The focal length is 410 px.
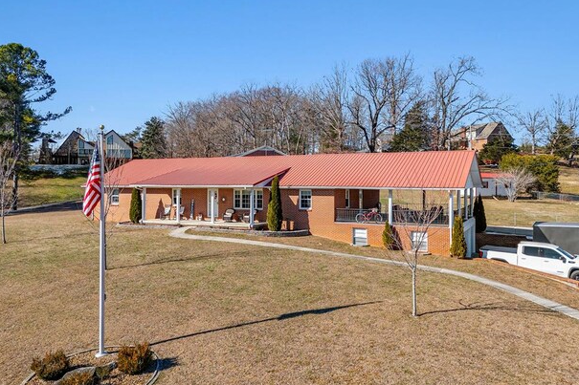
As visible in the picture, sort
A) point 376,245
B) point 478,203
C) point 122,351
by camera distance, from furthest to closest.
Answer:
1. point 478,203
2. point 376,245
3. point 122,351

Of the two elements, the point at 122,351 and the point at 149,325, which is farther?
the point at 149,325

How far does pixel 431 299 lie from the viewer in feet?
45.9

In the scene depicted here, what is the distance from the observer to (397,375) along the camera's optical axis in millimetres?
8578

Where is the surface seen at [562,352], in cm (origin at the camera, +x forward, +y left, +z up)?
(1013, -666, -390)

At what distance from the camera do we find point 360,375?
8566mm

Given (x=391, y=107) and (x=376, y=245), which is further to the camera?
(x=391, y=107)

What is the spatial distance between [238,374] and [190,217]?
22943 millimetres

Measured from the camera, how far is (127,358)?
28.6 ft

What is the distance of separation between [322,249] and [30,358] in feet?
50.8

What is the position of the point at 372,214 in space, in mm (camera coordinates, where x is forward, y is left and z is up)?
(25886, -5205, -1375)

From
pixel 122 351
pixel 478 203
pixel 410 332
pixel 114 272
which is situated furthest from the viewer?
pixel 478 203

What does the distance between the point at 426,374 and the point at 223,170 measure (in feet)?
83.7

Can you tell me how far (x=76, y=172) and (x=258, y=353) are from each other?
212 feet

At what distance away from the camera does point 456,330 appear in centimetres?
1126

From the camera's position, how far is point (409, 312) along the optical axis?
41.1ft

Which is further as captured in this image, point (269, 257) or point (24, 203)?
point (24, 203)

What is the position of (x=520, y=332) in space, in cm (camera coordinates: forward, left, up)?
(1127, -627, -383)

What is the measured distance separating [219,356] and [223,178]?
20793mm

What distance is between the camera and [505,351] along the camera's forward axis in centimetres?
999

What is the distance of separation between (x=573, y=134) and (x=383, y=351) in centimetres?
8033

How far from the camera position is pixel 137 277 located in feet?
52.7

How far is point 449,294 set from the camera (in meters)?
14.7
